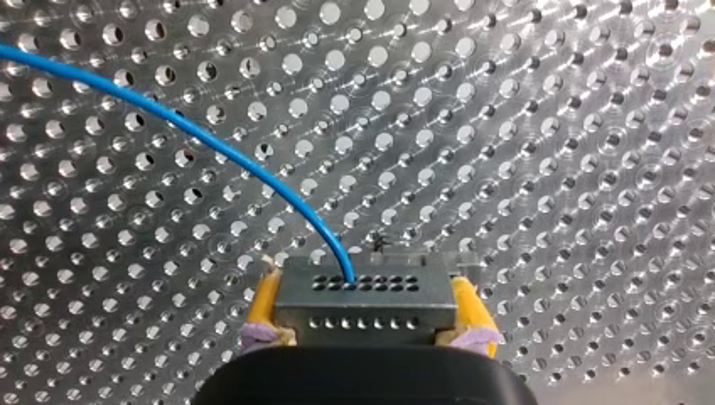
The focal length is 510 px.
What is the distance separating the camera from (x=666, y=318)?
286 mm

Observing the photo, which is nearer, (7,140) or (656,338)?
(7,140)

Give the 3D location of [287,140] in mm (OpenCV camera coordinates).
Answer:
(-36, -38, 251)

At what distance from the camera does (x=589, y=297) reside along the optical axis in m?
0.282

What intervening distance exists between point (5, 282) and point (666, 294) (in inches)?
14.41

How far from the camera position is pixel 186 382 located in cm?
30.7

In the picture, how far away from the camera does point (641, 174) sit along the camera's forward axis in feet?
0.838

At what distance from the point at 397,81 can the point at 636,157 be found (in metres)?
0.125

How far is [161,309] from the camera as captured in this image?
289mm

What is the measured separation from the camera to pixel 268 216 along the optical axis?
267mm

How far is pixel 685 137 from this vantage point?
247mm

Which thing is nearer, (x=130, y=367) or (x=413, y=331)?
(x=413, y=331)

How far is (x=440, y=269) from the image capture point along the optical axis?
5.29 inches

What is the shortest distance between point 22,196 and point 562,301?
11.56 inches

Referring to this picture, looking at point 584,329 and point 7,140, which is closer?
point 7,140

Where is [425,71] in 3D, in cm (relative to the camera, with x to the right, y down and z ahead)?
(3.1, -6.8, 23.8)

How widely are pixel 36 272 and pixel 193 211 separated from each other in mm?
98

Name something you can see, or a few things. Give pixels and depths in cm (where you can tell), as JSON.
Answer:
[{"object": "blue cable", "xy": [209, 140]}, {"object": "grey connector", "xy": [363, 296], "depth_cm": 12.6}]
